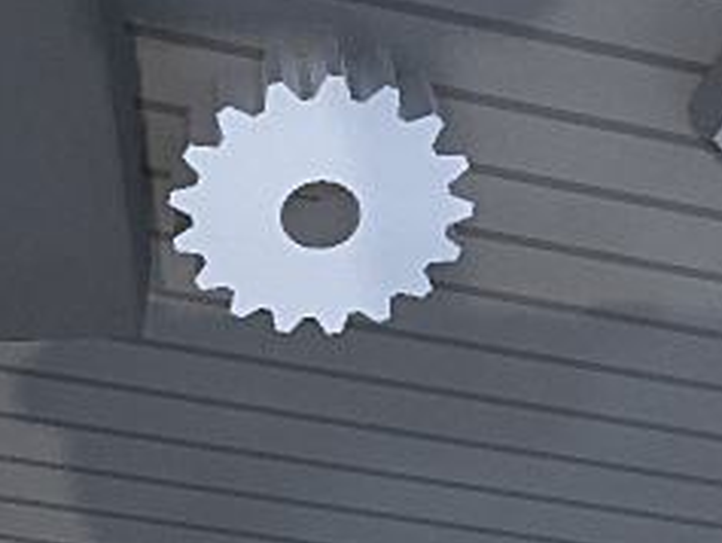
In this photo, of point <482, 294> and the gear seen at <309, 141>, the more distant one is point <482, 294>.
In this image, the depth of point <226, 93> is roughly 0.135 meters.
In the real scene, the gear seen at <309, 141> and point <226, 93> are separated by 0.013 meters, point to point.
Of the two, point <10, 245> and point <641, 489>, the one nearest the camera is point <10, 245>.
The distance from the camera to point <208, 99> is 0.145 meters.
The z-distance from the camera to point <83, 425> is 0.179 meters.
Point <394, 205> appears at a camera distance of 0.143 meters.
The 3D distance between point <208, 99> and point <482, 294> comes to 0.055 meters.
